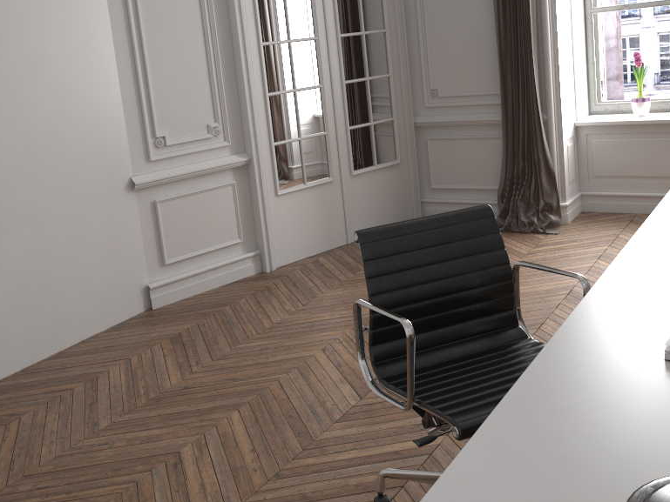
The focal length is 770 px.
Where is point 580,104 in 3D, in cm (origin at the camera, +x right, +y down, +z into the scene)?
(185, -110, 580)

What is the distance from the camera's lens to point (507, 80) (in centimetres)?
545

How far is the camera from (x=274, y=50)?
16.4 ft

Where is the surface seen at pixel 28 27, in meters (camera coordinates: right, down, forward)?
(-1.57, -1.14, 3.80)

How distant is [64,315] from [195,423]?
132 centimetres

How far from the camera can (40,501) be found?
9.12ft

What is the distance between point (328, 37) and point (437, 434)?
369 centimetres

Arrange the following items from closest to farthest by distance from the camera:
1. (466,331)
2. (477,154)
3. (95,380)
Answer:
(466,331) → (95,380) → (477,154)

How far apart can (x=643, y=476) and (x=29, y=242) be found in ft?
11.0

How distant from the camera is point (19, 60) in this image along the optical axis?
3773 millimetres

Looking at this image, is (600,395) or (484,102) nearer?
(600,395)

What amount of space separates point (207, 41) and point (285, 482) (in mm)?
2914

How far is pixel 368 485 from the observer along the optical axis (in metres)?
2.70

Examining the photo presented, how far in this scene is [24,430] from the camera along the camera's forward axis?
3.31 meters

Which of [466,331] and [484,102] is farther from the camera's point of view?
[484,102]

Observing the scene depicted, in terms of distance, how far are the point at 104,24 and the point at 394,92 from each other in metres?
2.35

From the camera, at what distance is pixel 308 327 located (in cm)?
415

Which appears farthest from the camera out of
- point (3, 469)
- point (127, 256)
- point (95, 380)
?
point (127, 256)

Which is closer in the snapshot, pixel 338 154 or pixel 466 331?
pixel 466 331

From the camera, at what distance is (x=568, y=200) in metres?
5.65

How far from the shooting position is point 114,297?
14.6 ft

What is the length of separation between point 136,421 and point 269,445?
2.14ft

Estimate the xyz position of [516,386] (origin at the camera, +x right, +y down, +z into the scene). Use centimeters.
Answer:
(37, 28, 164)
